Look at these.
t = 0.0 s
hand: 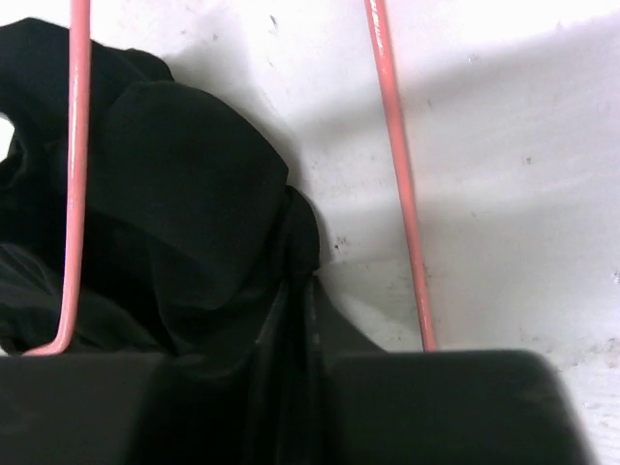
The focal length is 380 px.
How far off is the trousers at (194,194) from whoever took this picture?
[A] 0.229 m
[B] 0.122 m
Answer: B
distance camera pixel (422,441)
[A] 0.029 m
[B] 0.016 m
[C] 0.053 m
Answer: A
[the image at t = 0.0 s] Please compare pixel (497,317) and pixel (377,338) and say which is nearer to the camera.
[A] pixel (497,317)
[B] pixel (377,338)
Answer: A
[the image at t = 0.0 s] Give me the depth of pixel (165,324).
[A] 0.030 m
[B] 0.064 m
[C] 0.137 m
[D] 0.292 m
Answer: C
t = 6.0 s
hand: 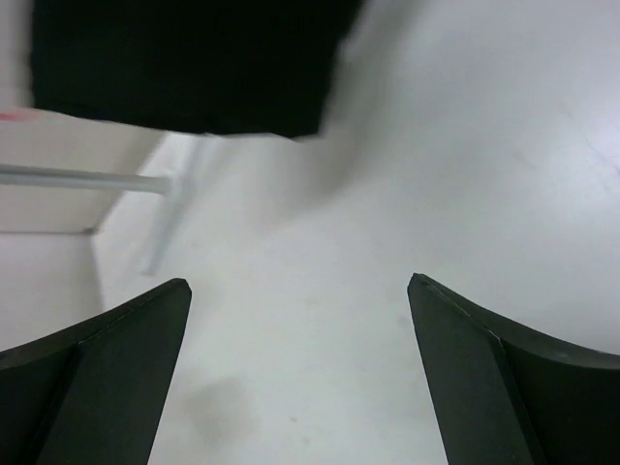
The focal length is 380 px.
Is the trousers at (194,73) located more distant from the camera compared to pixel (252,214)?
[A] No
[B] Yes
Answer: A
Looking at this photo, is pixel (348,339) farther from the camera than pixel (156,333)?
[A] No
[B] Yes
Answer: B
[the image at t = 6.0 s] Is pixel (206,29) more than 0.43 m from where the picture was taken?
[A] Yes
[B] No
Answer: B
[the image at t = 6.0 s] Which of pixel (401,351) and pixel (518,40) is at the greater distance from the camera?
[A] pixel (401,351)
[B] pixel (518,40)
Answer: A
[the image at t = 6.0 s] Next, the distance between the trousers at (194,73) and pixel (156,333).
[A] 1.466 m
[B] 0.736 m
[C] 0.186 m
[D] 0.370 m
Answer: C
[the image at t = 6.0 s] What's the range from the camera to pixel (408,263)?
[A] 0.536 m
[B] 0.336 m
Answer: B
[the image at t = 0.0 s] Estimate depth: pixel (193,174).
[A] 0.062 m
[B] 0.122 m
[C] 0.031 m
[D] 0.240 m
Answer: B
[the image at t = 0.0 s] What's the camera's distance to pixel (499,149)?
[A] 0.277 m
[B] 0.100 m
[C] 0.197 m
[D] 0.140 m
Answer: B
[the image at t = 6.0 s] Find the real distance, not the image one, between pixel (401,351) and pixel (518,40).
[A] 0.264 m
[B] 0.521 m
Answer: A
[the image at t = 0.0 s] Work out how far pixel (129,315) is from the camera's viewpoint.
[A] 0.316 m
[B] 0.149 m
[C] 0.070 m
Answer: B
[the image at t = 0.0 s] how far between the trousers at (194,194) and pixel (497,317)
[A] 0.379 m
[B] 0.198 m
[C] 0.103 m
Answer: C
